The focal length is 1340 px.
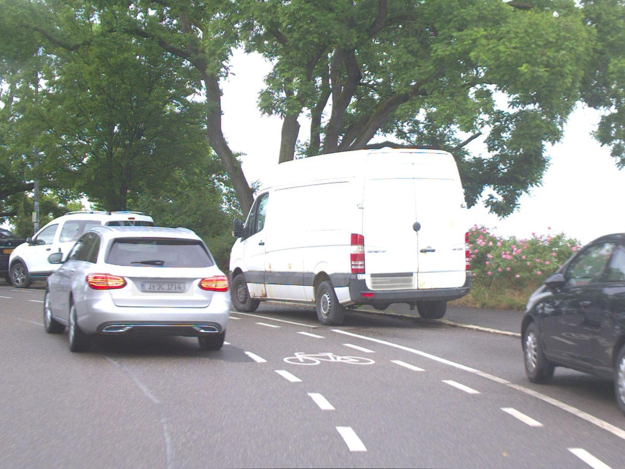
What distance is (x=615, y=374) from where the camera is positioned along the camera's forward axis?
1110 cm

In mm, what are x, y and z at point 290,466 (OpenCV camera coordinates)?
(-137, 1414, 8235)

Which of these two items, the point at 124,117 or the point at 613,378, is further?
the point at 124,117

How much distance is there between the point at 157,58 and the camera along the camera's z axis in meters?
36.1

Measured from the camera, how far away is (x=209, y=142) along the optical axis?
38.8 m

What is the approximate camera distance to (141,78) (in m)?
37.0

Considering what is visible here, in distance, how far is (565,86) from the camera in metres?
23.9

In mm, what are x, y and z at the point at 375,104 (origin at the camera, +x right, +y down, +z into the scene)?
(1574, -3228, 33518)

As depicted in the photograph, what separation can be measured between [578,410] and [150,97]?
28.2 meters

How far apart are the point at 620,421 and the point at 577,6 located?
15.8m

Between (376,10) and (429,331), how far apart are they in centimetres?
1110

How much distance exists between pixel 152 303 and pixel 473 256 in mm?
6827

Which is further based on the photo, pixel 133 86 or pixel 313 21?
pixel 133 86

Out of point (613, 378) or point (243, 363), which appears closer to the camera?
point (613, 378)

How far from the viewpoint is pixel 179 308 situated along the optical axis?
14399 mm

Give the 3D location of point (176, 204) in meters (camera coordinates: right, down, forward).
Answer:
(-3.72, -0.82, 36.59)

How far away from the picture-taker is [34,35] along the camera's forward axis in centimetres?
3328

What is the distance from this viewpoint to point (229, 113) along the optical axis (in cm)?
3345

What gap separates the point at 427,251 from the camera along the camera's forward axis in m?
19.5

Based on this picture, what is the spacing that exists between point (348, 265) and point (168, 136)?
63.5 feet

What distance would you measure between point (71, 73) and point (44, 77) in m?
2.83

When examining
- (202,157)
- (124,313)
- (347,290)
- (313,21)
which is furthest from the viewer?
(202,157)

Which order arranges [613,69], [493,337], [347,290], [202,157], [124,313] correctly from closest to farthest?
[124,313], [493,337], [347,290], [613,69], [202,157]
